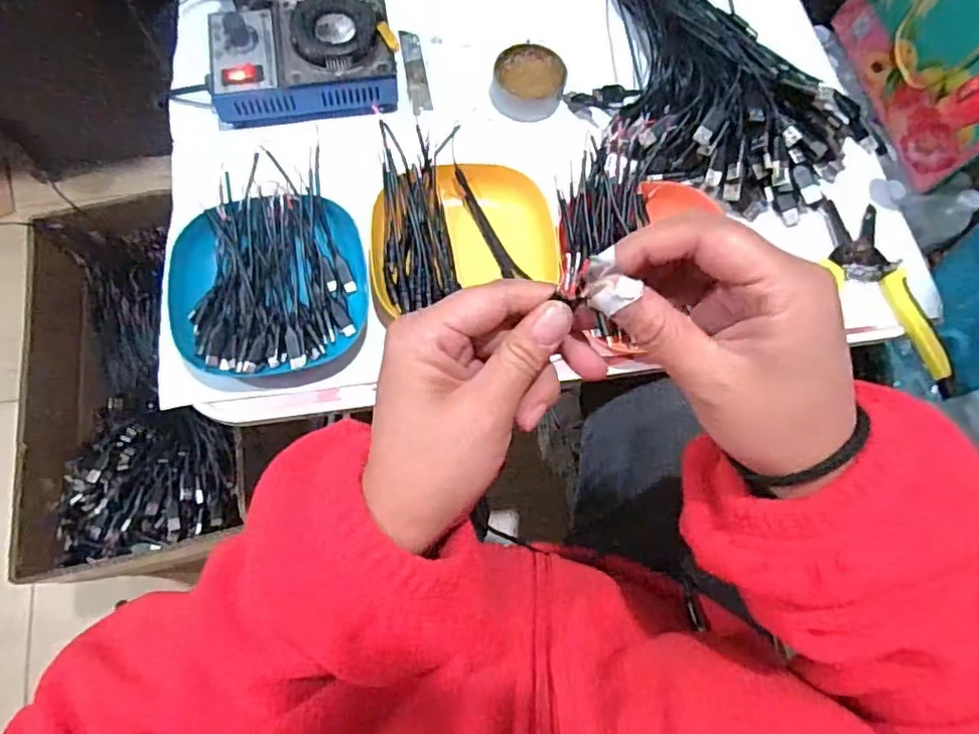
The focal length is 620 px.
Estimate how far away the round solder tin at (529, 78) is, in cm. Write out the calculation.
Edge pixels: (529, 43), (529, 122)
Real span ~ 7.0 cm
Span in the image = 122 - 43 = 79 px
Depth = focal length * real span / span in the image = 620 * 7.0 / 79 = 54.9 cm
